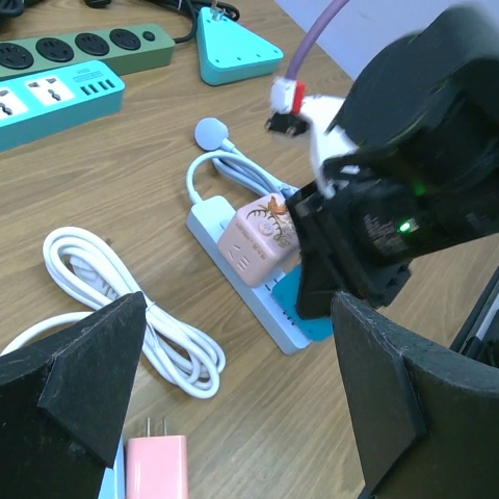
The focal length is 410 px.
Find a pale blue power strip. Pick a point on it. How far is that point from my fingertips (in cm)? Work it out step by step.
Where the fingertips would meet: at (238, 299), depth: about 14.9 cm
Pale blue power strip: at (17, 111), depth: about 36.8 cm
Forward = object depth - fingertip depth = 36.8 - 14.9 = 21.9 cm
Right of the fingertips: about -21.1 cm
Down from the fingertips: about -14.7 cm
Distance = sqrt(forward^2 + right^2 + down^2) = sqrt(21.9^2 + (-21.1)^2 + (-14.7)^2) = 33.8 cm
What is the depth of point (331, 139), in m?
0.26
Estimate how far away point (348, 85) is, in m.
0.72
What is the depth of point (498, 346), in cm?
48.5
